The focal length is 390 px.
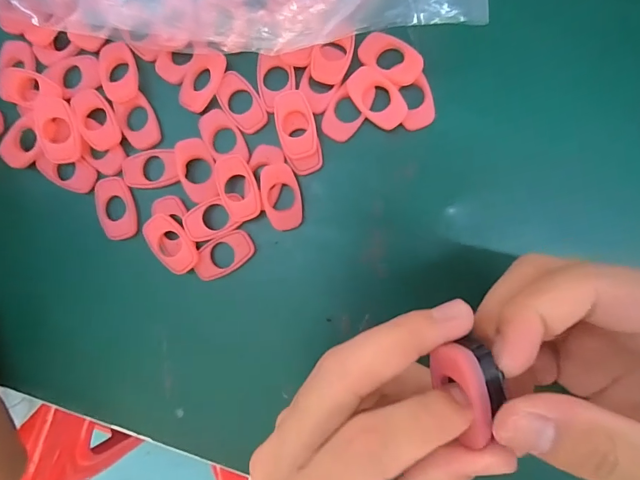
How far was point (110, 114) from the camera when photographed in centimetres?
19.9

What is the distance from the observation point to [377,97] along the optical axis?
0.633ft

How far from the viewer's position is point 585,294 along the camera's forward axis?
4.37 inches

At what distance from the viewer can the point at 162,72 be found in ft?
0.654

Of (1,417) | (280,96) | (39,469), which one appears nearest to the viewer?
(280,96)

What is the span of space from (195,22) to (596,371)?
0.763 ft

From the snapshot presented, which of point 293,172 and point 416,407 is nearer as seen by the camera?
point 416,407

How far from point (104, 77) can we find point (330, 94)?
0.116 m

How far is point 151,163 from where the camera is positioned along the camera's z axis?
20.4 centimetres

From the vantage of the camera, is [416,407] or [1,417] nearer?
[416,407]

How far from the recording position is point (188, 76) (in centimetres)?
19.7

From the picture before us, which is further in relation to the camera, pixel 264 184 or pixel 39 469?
pixel 39 469

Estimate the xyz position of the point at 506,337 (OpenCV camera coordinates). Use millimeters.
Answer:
(55, 28, 114)

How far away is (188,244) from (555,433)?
6.52 inches

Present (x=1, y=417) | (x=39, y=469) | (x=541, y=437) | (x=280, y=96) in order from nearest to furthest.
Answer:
(x=541, y=437)
(x=280, y=96)
(x=1, y=417)
(x=39, y=469)

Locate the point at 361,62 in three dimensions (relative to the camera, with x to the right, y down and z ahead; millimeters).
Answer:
(20, -86, 190)

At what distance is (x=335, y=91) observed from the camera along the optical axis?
19.2 cm

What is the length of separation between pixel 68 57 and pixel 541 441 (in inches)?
10.29

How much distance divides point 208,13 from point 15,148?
4.77 inches

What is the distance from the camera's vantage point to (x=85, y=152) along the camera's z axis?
0.203 metres

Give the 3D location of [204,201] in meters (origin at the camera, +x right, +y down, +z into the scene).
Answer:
(-0.058, -0.019, 0.196)

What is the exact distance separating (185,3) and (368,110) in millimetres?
107

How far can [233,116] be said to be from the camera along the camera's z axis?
19.5cm
